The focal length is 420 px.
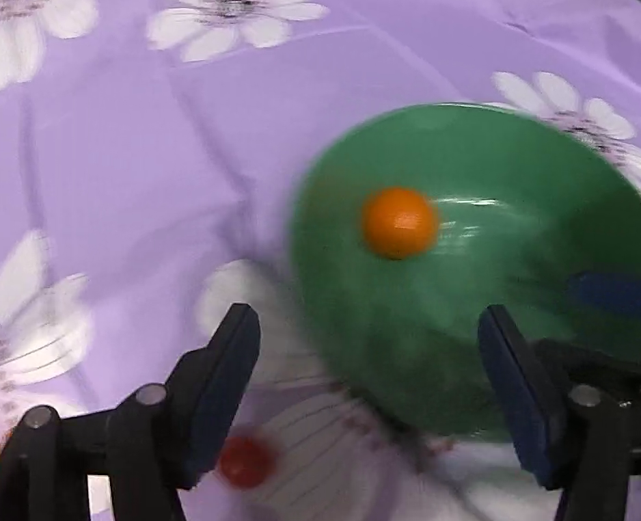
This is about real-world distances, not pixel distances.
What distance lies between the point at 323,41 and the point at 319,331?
0.375m

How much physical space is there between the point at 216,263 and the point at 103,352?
87 mm

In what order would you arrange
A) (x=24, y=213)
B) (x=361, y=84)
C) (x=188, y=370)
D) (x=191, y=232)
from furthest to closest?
1. (x=361, y=84)
2. (x=24, y=213)
3. (x=191, y=232)
4. (x=188, y=370)

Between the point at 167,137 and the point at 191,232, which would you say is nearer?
the point at 191,232

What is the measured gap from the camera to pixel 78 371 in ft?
0.691

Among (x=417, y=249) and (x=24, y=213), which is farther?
(x=24, y=213)

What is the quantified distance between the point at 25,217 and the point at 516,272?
1.250ft

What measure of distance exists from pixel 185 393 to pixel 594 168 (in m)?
0.253

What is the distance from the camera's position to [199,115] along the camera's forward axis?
33.9cm

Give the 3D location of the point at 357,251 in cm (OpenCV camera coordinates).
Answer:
(2.3, -0.5, 25.4)

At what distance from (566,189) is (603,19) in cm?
42.2

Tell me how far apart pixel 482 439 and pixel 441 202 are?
0.182 metres

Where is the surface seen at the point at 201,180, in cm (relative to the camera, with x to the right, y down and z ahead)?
(-8.6, -5.5, 28.8)

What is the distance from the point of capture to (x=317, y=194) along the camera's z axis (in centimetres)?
21.9

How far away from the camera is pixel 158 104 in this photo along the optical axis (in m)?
0.353

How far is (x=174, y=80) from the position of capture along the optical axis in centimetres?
37.6

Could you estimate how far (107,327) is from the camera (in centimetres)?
21.9

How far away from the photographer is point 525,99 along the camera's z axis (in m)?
0.389

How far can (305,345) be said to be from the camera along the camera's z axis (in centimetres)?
20.5

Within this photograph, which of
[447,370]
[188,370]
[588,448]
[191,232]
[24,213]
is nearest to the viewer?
[588,448]

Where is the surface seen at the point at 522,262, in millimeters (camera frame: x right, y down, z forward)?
(135, 4, 260)

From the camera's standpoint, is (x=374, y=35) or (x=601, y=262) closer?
(x=601, y=262)

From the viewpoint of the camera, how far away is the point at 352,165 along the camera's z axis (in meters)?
0.238
